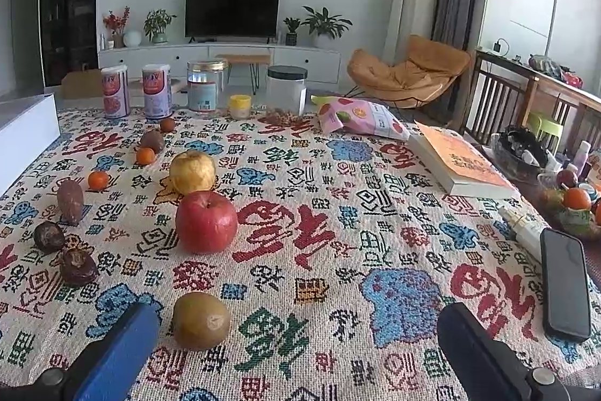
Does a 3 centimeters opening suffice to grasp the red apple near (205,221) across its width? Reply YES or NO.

NO

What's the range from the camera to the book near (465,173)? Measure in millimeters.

495 millimeters

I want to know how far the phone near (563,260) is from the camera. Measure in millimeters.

321 millimeters

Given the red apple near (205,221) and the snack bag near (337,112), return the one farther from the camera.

the snack bag

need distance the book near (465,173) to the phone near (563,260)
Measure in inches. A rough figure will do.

9 inches

